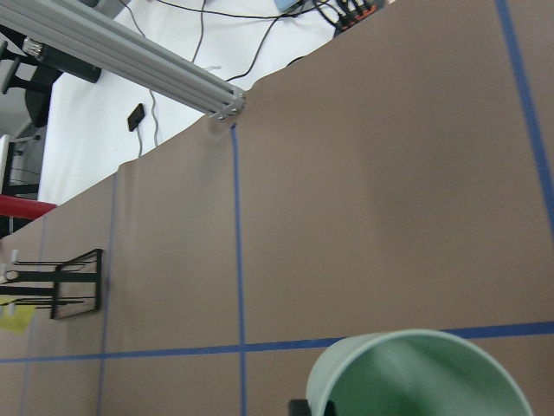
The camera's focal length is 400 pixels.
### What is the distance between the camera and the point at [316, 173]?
Around 53.7 cm.

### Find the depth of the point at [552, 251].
Roughly 35.1 cm from the viewpoint.

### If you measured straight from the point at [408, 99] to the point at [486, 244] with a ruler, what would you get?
approx 18.8 cm

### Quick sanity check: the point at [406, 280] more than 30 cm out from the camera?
yep

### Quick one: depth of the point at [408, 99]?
Estimated at 46.7 cm.

